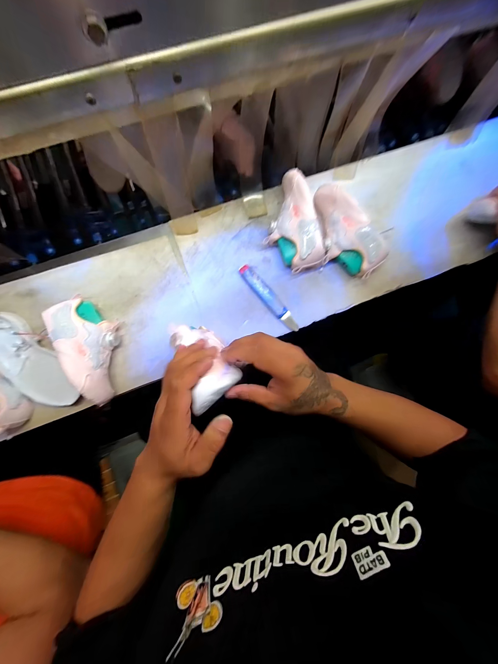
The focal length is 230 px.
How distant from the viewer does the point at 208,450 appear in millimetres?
244

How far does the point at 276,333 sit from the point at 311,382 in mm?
192

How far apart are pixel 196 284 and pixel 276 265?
165 millimetres

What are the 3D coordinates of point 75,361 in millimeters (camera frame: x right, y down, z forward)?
(-273, 47, 368)

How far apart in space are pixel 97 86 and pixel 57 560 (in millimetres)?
650

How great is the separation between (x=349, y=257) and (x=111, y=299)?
1.528ft

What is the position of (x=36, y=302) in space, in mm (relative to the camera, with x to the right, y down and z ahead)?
(-401, -55, 442)

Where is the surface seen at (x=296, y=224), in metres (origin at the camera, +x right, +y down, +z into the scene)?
(0.087, -0.196, 0.426)

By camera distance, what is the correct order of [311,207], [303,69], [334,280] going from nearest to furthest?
[303,69] → [311,207] → [334,280]

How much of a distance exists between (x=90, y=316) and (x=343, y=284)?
482 mm

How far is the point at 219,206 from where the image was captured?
0.483 metres

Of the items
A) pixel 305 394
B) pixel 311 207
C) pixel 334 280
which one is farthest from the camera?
pixel 334 280

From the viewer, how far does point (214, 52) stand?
0.258 metres

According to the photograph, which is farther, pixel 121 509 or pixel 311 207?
pixel 311 207

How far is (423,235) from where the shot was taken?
0.495 m

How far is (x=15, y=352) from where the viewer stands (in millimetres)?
409

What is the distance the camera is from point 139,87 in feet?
0.852

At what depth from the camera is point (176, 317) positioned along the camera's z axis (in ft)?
1.502

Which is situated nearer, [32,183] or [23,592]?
[23,592]

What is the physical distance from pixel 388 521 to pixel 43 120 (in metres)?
0.566

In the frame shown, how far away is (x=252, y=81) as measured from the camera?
0.300 metres

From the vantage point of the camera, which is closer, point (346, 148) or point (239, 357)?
point (239, 357)

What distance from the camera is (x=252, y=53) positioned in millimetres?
272
